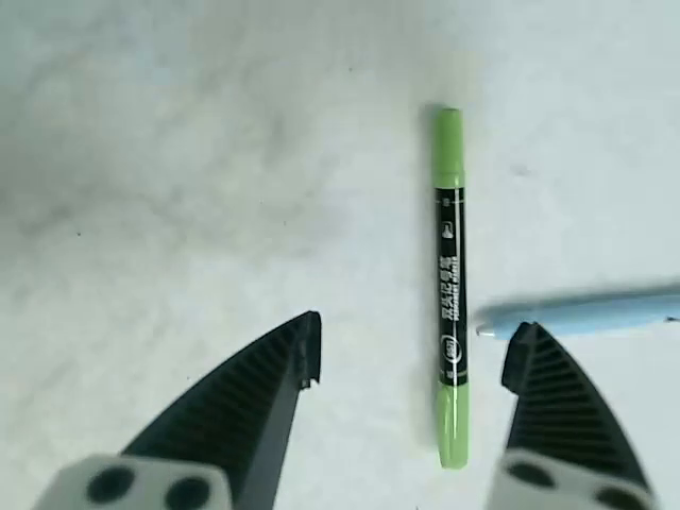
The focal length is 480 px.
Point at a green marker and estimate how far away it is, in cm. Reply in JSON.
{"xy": [452, 288], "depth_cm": 18.3}
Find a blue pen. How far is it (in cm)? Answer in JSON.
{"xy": [584, 312], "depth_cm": 19.6}
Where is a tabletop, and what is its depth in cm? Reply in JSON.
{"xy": [160, 159], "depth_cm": 15.6}
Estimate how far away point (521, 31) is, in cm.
16.6
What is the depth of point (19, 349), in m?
0.167
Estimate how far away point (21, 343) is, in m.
0.167
